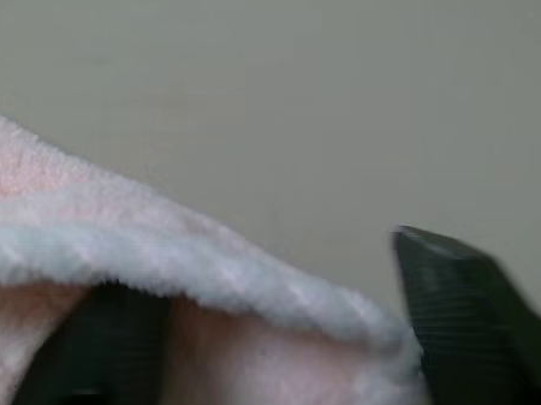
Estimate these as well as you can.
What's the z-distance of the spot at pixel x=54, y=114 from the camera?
~11.3 cm.

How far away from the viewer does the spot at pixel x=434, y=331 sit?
~7.9 cm.

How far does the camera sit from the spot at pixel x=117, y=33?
~13.2 cm.

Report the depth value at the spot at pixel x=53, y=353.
~6.0 cm.

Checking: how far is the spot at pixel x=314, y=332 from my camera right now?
~8.5 cm.

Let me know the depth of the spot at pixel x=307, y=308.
~8.1 cm.

